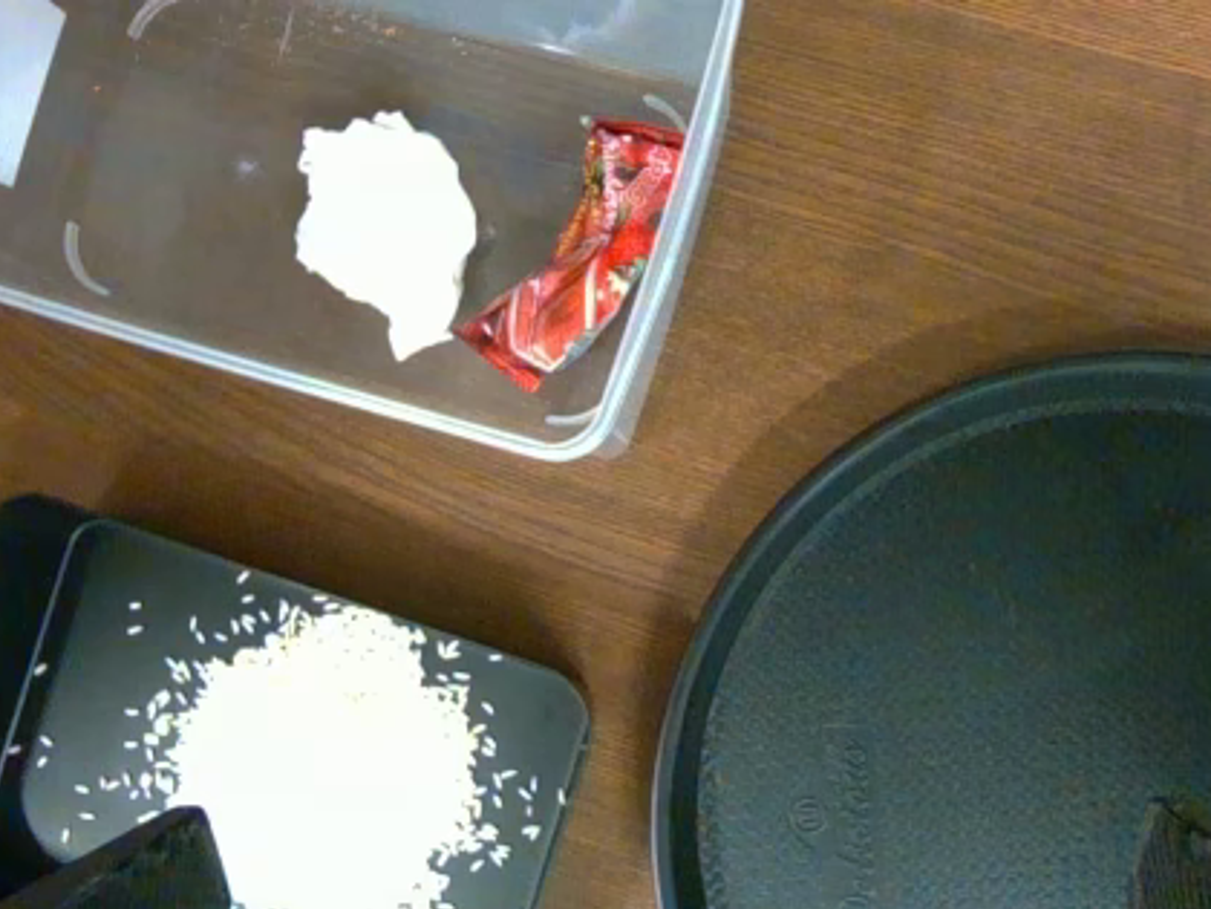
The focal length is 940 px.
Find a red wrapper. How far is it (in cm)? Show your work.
Position in the image: (540, 327)
Opposite edges: (501, 371), (665, 129)
Size in the image = √((665 - 501)² + (371 - 129)²) = 292 px
Actual size ≈ 11.7 cm
Depth = focal length · actual size / size in the image = 940 · 11.7 / 292 = 37.7 cm
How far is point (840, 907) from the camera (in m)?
0.374
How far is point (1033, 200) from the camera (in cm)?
38.7
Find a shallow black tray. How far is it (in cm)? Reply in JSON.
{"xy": [1039, 616], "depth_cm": 37.2}
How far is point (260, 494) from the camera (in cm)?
41.8
